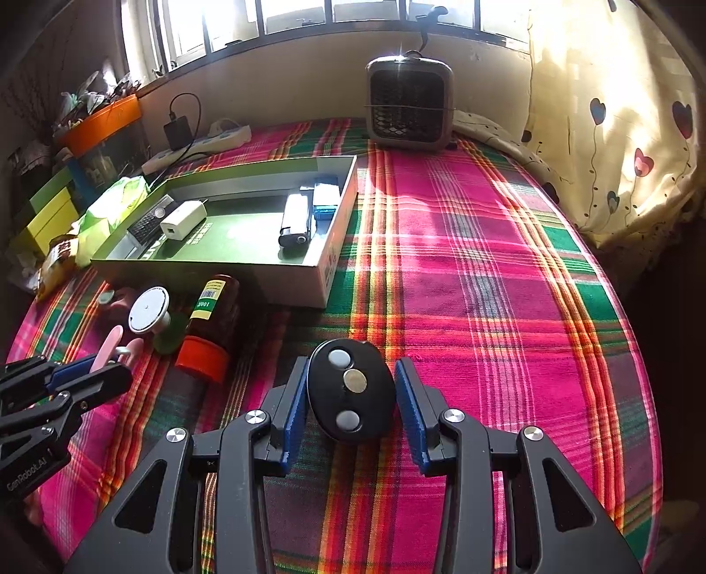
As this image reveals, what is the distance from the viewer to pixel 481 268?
17.4 cm

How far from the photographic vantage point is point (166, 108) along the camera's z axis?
17.26 inches

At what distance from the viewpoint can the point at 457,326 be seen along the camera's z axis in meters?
0.147

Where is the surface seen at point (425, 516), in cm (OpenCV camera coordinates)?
(3.2, 9.5, 8.5)

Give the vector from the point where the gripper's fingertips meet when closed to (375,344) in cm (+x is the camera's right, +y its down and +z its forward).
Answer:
(1.2, -1.1, 1.4)

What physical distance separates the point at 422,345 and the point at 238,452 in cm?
10.8

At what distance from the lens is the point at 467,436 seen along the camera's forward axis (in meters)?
0.067

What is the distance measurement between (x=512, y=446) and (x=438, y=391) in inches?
1.40

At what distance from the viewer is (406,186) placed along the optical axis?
0.822ft

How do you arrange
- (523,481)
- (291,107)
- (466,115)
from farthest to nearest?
(291,107)
(466,115)
(523,481)

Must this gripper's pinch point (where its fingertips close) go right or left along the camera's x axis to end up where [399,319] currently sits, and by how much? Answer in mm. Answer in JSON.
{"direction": "right", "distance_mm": 27}

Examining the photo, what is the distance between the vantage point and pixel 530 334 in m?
0.138

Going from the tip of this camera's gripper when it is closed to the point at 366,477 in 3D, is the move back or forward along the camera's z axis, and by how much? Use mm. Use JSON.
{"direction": "back", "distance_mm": 29}

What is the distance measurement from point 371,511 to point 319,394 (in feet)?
0.194

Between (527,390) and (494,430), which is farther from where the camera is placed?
(527,390)

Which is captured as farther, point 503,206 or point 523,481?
point 503,206

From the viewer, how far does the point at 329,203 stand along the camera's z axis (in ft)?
0.674

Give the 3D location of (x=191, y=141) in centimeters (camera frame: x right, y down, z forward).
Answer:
(-33.8, -32.7, 43.2)

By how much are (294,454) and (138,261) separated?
17.8 cm

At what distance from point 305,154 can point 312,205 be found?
0.165m

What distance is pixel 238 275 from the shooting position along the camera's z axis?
14.8 centimetres

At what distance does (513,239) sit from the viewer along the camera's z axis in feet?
0.641

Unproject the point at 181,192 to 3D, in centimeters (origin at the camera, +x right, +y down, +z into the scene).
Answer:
(-20.9, -12.8, 27.0)

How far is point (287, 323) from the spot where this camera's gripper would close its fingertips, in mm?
52

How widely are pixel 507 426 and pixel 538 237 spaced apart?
0.566 ft

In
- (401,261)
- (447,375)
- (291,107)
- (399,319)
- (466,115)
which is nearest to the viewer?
(447,375)

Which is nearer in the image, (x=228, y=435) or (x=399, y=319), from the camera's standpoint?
(x=228, y=435)
